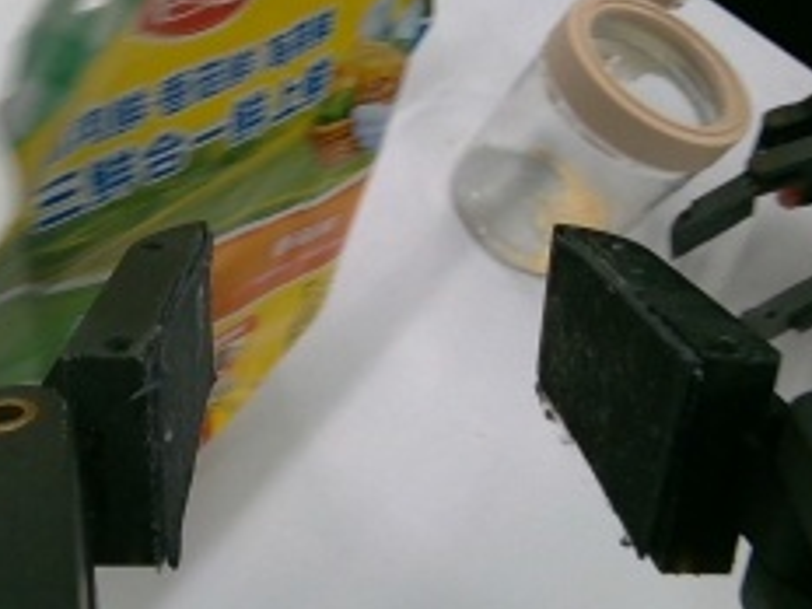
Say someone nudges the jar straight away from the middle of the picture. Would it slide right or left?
right

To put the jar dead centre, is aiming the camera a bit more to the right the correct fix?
yes

